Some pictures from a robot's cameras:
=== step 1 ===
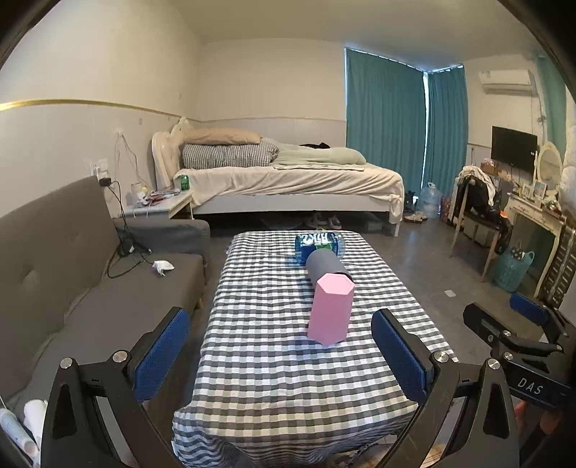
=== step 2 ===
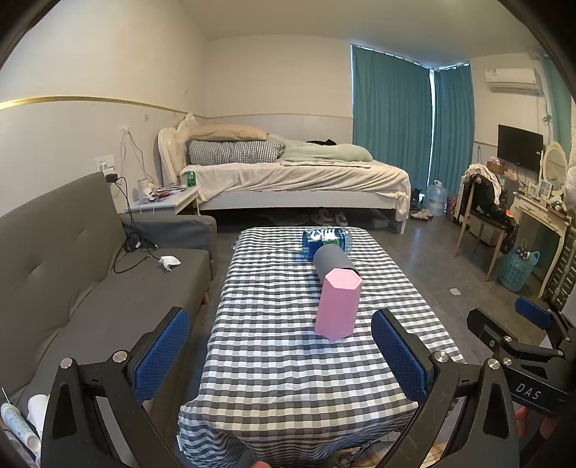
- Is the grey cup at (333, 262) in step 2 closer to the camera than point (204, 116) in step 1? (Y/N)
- Y.
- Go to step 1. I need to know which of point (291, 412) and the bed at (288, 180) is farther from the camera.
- The bed at (288, 180).
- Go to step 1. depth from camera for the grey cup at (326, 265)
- About 39.4 centimeters.
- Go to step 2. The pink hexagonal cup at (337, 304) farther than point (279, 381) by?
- About 3.9 centimeters.
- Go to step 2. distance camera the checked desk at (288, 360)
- About 27.8 centimeters.
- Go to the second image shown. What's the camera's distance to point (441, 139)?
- About 266.0 centimeters.
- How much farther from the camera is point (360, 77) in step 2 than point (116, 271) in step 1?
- 165.4 centimeters.
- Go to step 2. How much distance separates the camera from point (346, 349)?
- About 29.1 centimeters.
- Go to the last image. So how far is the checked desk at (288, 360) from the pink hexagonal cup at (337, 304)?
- About 10.3 centimeters.
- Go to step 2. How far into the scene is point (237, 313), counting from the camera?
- About 36.2 centimeters.
